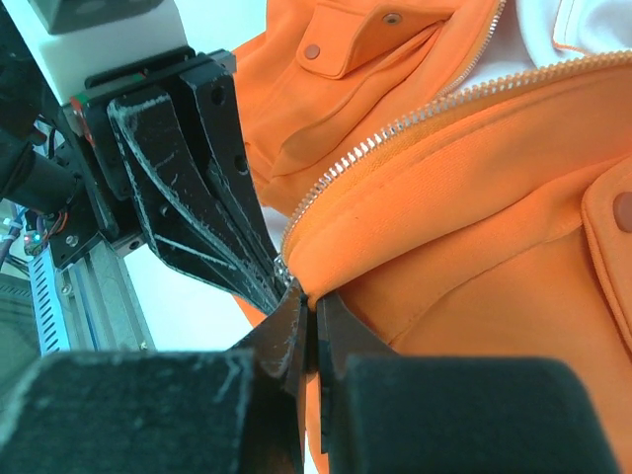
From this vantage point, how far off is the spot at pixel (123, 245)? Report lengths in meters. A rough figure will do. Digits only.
0.20
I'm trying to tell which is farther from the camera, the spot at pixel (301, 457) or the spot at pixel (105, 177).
spot at pixel (105, 177)
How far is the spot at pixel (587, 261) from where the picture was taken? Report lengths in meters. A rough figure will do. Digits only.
0.15
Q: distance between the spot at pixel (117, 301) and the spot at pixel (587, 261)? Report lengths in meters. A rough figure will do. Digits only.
0.38
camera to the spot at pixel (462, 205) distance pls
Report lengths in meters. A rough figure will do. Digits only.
0.13
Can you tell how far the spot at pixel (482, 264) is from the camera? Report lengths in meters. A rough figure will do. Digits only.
0.14
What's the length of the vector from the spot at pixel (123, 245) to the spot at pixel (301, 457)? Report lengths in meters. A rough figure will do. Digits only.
0.17
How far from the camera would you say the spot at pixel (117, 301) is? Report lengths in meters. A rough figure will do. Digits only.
0.37
